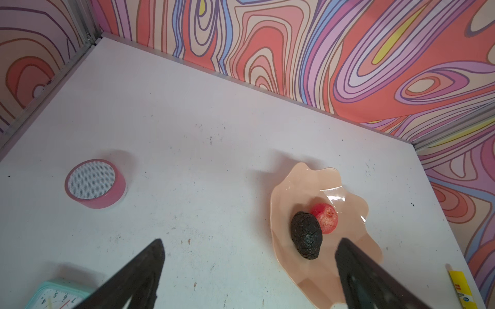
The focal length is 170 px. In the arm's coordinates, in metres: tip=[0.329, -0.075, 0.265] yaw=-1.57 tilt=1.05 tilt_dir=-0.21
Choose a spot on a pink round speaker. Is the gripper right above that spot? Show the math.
Pink round speaker: at (95, 181)
Spot straight below the gripper: (196, 261)
Error right in the picture ≈ -0.162 m
Error up in the picture ≈ 0.092 m
Picture right, in the arm's axes = (cos(yaw), sin(yaw)) = (cos(-1.57), sin(-1.57)) = (0.001, -1.000)
Picture up, in the arm's axes = (-sin(yaw), cos(yaw)) = (1.000, 0.001)
Move = error right · picture right + error up · picture up = -0.162 · (0.001, -1.000) + 0.092 · (1.000, 0.001) = (0.092, 0.162) m
New position = tip + move = (0.329, -0.075) + (0.092, 0.162) = (0.421, 0.087) m
Distance to move = √(0.092² + 0.162²) = 0.186 m
Lined up (within 0.02 m)? 0.186 ≥ 0.02, so no
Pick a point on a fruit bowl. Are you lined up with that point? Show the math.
Fruit bowl: at (308, 187)
Spot straight below the gripper: (196, 261)
Error right in the picture ≈ 0.235 m
Error up in the picture ≈ 0.140 m
Picture right, in the arm's axes = (cos(yaw), sin(yaw)) = (cos(-1.57), sin(-1.57)) = (0.001, -1.000)
Picture up, in the arm's axes = (-sin(yaw), cos(yaw)) = (1.000, 0.001)
Move = error right · picture right + error up · picture up = 0.235 · (0.001, -1.000) + 0.140 · (1.000, 0.001) = (0.140, -0.235) m
New position = tip + move = (0.329, -0.075) + (0.140, -0.235) = (0.469, -0.310) m
Distance to move = √(0.140² + (-0.235)²) = 0.274 m
Lined up (within 0.02 m)? 0.274 ≥ 0.02, so no
